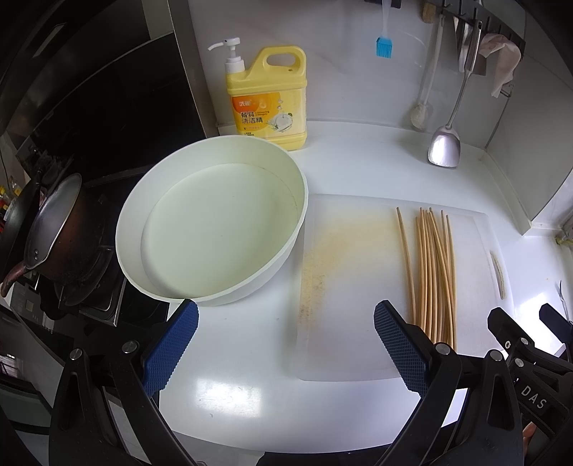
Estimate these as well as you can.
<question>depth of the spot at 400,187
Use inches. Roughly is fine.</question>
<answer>15 in</answer>
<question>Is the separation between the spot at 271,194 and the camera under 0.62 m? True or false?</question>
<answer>true</answer>
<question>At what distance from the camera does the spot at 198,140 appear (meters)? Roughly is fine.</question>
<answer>0.40 m</answer>
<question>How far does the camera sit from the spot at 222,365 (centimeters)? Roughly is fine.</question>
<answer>24 cm</answer>
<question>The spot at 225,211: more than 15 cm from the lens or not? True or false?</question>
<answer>true</answer>
